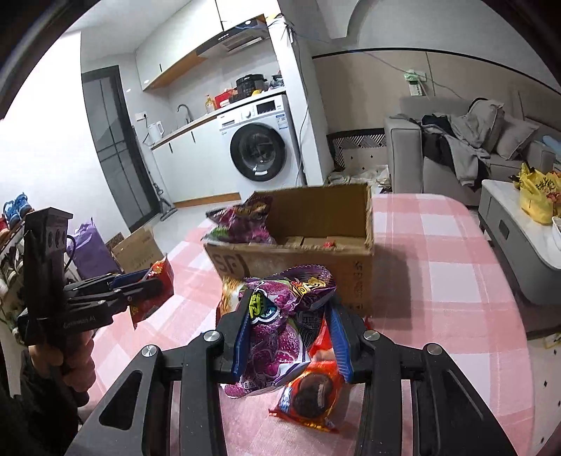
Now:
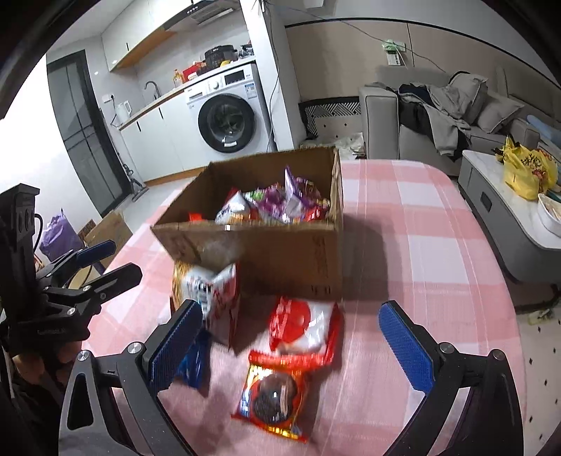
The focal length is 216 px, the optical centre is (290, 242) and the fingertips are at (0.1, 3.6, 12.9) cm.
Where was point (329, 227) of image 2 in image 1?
[366, 253]
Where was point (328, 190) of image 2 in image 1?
[364, 223]
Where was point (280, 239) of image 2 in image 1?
[325, 261]
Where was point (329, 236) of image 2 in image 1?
[366, 261]
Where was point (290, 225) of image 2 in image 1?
[335, 249]
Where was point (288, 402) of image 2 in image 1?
[325, 397]
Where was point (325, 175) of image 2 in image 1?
[360, 210]
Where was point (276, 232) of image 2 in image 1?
[324, 255]
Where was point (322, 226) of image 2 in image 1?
[360, 251]
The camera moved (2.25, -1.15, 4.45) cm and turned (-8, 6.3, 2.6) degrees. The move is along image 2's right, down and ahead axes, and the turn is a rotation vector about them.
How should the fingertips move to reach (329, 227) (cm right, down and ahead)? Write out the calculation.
In image 1: (366, 253)
Lens distortion: too large to triangulate
Estimated depth ~ 17.2 cm
Right of the camera = (x - centre x) * depth / focal length = (329 - 290) * 17.2 / 216 = 3.1 cm
Down from the camera = (y - centre y) * depth / focal length = (227 - 242) * 17.2 / 216 = -1.2 cm
From the fingertips = (right, down, depth) - fingertips = (3.1, -1.2, 17.2) - (0.1, 3.6, 12.9) = (3.0, -4.8, 4.3) cm
Would the fingertips close on that exact spot? no
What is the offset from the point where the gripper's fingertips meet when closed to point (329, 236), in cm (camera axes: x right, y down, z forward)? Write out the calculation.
In image 1: (366, 261)
Lens distortion: too large to triangulate
Estimated depth ~ 17.8 cm
Right of the camera = (x - centre x) * depth / focal length = (329 - 290) * 17.8 / 216 = 3.2 cm
Down from the camera = (y - centre y) * depth / focal length = (236 - 242) * 17.8 / 216 = -0.5 cm
From the fingertips = (right, down, depth) - fingertips = (3.2, -0.5, 17.8) - (0.1, 3.6, 12.9) = (3.1, -4.1, 4.9) cm
Would the fingertips close on that exact spot? no
